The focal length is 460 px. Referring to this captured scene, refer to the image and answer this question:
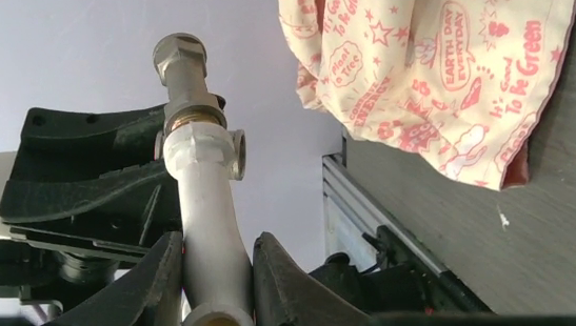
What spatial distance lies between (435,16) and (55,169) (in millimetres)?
355

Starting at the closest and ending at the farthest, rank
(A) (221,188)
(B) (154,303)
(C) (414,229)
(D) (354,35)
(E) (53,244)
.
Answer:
1. (B) (154,303)
2. (A) (221,188)
3. (E) (53,244)
4. (D) (354,35)
5. (C) (414,229)

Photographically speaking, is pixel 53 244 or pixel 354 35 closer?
pixel 53 244

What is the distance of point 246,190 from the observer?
0.801 meters

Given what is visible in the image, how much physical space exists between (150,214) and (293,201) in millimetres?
619

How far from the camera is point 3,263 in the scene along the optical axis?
0.921ft

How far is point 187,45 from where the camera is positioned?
20.0 centimetres

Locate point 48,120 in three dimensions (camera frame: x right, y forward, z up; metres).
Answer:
(-0.137, 0.246, 0.025)

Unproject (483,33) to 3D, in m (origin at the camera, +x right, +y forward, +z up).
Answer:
(0.154, 0.390, 0.103)

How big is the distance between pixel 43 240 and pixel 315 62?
0.430 meters

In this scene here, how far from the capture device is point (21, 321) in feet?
0.118

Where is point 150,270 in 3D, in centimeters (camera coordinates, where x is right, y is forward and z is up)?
(-3.2, 10.0, -2.5)

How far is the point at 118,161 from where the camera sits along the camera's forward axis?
0.839ft

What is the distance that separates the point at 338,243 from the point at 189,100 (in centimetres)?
68.0

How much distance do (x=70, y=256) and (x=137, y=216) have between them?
7.6 centimetres

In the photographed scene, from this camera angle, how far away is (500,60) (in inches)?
14.87

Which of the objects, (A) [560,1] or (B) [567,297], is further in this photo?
(B) [567,297]

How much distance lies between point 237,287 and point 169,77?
108mm

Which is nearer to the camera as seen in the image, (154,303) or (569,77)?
(154,303)

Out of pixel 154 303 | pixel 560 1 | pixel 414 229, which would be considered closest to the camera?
pixel 154 303

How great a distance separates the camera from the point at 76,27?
1.973 ft

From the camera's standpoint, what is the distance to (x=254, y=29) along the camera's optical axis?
2.269 ft

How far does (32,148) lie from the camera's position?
243 millimetres
